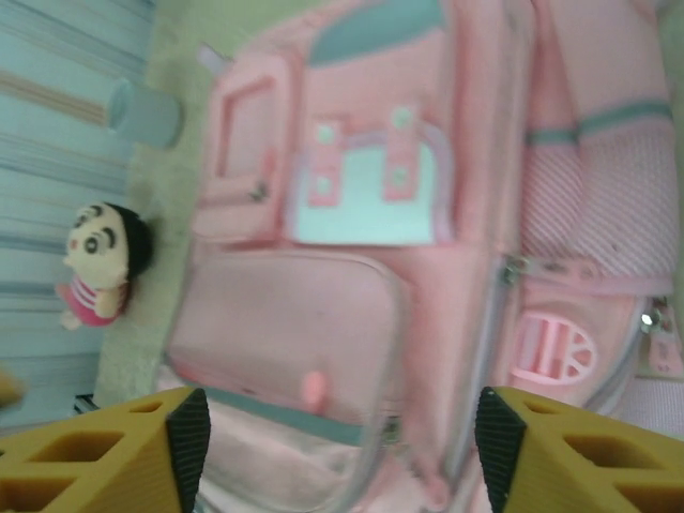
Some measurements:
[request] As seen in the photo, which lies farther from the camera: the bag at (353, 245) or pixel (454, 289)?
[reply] The bag at (353, 245)
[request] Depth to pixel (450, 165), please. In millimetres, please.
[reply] 215 millimetres
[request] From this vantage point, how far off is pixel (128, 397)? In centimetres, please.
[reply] 58.6 centimetres
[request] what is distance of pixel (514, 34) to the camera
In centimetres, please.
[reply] 21.6 centimetres
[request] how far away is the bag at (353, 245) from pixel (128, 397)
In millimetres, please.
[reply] 498 millimetres
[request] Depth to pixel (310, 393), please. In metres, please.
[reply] 0.226 metres
